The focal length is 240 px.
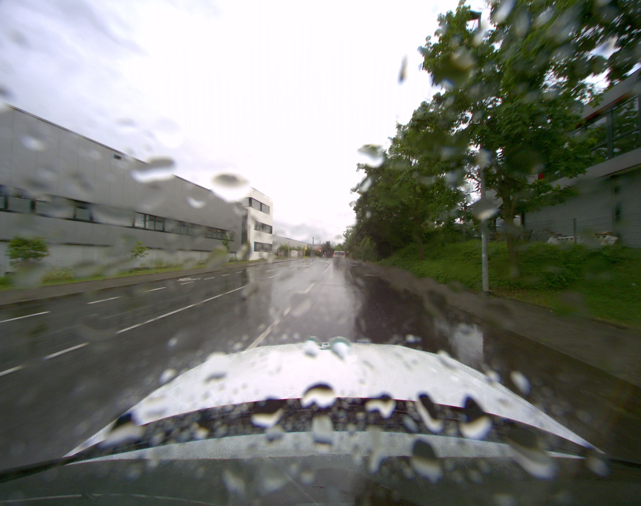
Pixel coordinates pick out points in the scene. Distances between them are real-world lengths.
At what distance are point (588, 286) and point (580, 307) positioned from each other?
7.68ft

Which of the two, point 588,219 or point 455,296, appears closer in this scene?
point 455,296

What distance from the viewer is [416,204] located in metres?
17.7

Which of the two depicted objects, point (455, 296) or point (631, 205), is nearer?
point (455, 296)

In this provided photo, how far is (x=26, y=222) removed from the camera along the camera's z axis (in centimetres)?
1395

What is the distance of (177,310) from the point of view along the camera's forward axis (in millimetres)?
6405

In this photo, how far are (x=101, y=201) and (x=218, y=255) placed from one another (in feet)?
47.7

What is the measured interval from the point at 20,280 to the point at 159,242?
11927mm

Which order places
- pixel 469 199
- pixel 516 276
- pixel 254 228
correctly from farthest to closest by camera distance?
pixel 254 228
pixel 469 199
pixel 516 276

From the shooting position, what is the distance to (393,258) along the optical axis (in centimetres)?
2394

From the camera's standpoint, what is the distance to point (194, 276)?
48.2ft

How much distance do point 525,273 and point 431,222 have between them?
3.84m

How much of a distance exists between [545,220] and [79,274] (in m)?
27.0

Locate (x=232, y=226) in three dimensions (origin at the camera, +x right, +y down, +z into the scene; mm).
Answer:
(-13203, -3557, 34345)

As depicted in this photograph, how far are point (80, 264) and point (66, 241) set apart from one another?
5.90 ft

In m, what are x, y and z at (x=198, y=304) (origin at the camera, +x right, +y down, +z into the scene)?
(-3.82, 1.56, 7.23)

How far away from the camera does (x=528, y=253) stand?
31.7 feet

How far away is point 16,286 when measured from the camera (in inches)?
391

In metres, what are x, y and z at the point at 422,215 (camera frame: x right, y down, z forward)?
(6.91, -2.56, 17.06)

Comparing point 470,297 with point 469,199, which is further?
point 469,199

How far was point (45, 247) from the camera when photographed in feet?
35.2

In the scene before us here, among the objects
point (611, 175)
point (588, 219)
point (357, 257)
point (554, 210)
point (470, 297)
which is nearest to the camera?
point (470, 297)

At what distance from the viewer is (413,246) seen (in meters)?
22.3
